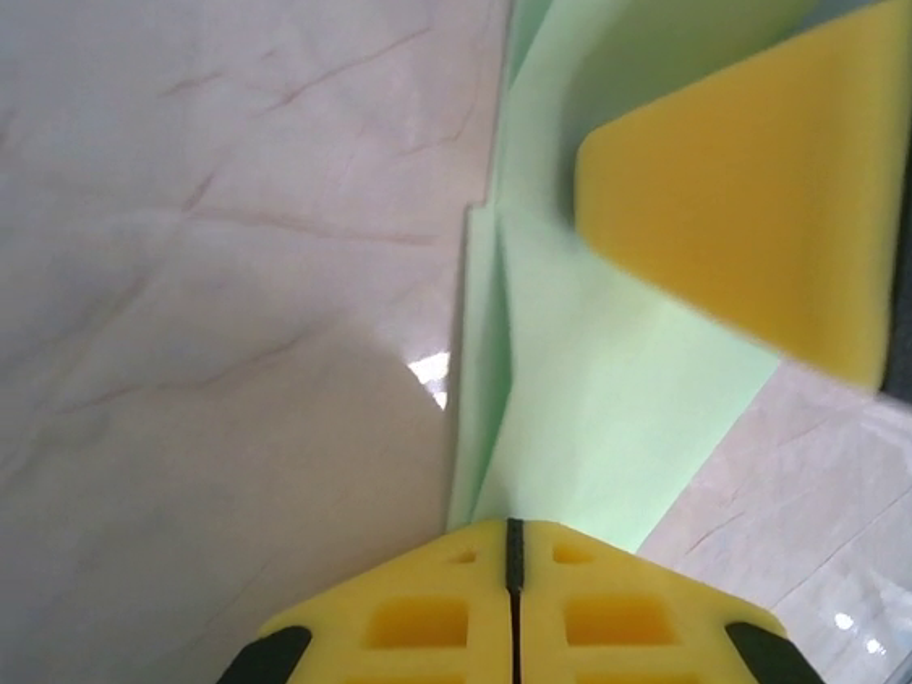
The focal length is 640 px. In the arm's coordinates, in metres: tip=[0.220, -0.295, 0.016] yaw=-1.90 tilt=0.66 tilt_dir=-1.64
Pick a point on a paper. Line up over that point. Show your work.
Paper: pixel (600, 396)
Spot straight below the gripper: (502, 547)
Error right in the picture ≈ 0.018 m
Error up in the picture ≈ 0.020 m
Picture right, in the arm's axes = (cos(yaw), sin(yaw)) = (cos(-1.90), sin(-1.90)) = (-0.323, -0.946)
Picture up, in the arm's axes = (-sin(yaw), cos(yaw)) = (0.946, -0.323)
Move = error right * picture right + error up * picture up = 0.018 * (-0.323, -0.946) + 0.020 * (0.946, -0.323) = (0.013, -0.023) m
Goal = tip + move = (0.220, -0.295) + (0.013, -0.023) = (0.233, -0.318) m
Distance to move = sqrt(0.013^2 + (-0.023)^2) = 0.026 m
Lined up before moving (within 0.02 m)? 0.026 >= 0.02, so no
